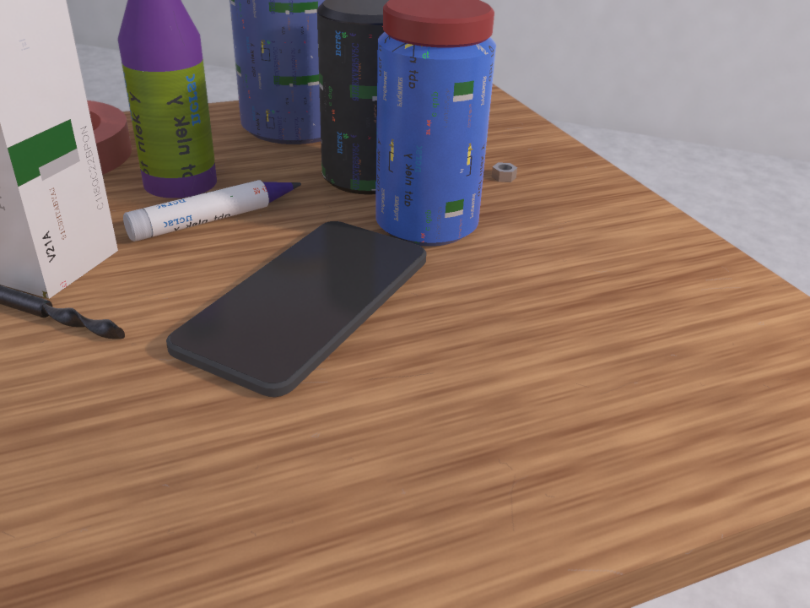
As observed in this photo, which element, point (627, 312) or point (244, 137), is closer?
point (627, 312)

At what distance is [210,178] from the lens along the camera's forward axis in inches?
20.91

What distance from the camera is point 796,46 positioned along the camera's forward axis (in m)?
2.692

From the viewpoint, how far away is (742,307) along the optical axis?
432mm

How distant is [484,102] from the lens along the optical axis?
435mm

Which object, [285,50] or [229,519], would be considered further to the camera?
[285,50]

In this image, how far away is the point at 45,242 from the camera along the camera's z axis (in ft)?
1.323

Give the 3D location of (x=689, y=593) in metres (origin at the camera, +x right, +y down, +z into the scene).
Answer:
(0.486, 0.494, 1.293)

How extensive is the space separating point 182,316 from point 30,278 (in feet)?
0.284

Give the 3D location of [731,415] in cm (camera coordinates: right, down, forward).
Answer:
(15.3, 5.3, 35.6)

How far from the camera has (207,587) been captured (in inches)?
10.66

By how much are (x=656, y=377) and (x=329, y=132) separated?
0.273m

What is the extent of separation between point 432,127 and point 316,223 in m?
0.112

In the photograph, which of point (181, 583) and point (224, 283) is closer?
point (181, 583)

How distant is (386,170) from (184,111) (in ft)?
0.470

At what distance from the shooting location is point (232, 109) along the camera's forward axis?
666mm

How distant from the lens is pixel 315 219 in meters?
0.503
